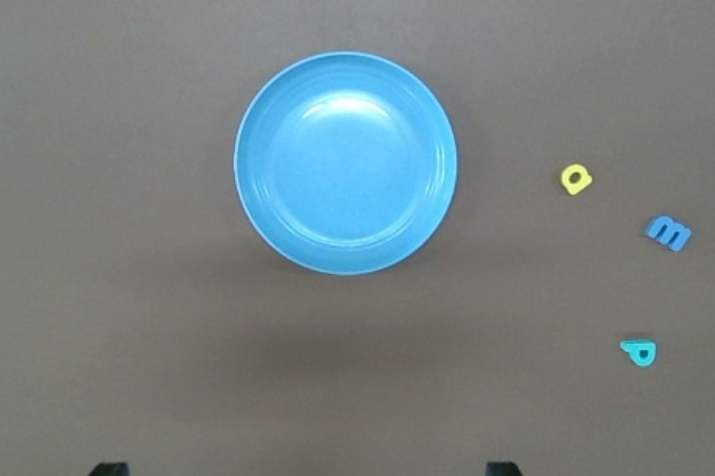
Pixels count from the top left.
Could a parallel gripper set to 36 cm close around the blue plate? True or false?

true

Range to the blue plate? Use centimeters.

55.1 cm from the camera.

